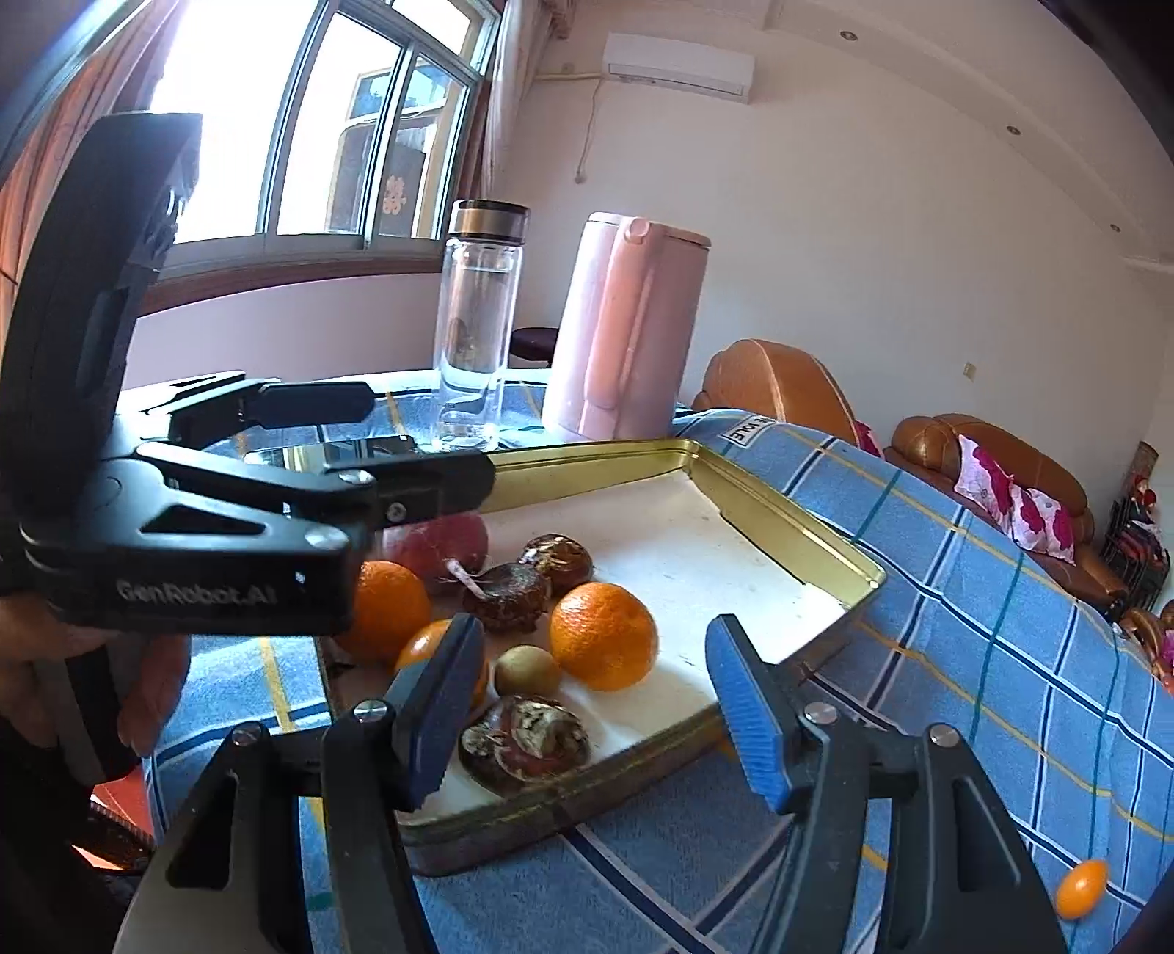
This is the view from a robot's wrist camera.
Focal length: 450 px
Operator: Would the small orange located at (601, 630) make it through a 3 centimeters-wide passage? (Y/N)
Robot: N
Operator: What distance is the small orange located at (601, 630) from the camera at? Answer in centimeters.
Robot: about 17.4 centimeters
